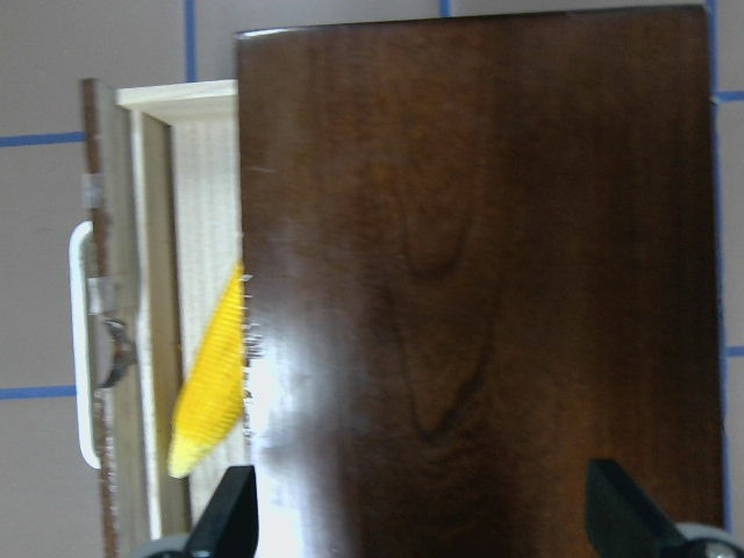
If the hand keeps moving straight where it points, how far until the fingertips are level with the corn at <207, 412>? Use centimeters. Roughly 19.3 centimeters.
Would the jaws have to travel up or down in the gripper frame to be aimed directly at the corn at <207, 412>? The gripper should go down.
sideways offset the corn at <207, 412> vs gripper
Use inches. From here, 4.9 inches left.
